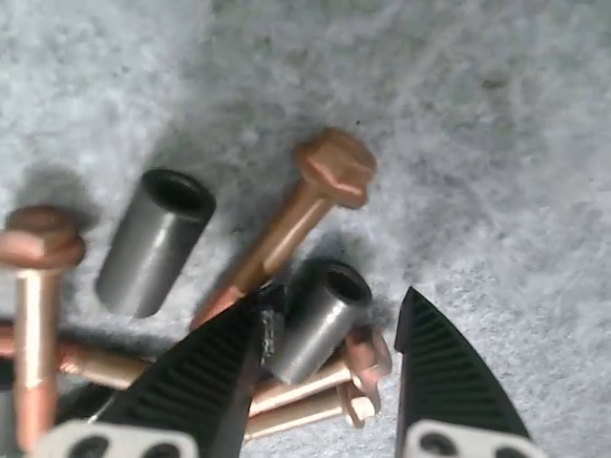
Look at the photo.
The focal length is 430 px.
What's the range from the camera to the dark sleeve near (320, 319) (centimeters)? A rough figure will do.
About 11 cm
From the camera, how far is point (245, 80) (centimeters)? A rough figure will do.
About 10 cm
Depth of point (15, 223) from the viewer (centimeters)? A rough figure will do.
About 10 cm
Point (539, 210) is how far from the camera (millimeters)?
About 119 mm
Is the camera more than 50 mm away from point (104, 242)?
Yes
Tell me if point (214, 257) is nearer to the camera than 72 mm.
No
